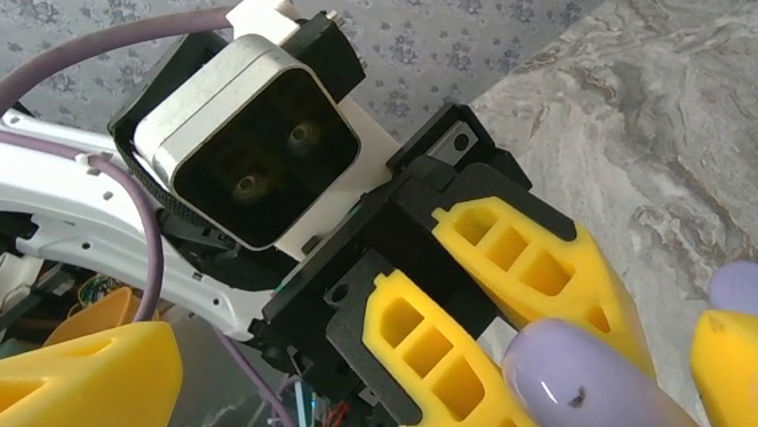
(1) Relative to my gripper, is the case seen at (601, 398) on the left or the right?
Solution: right
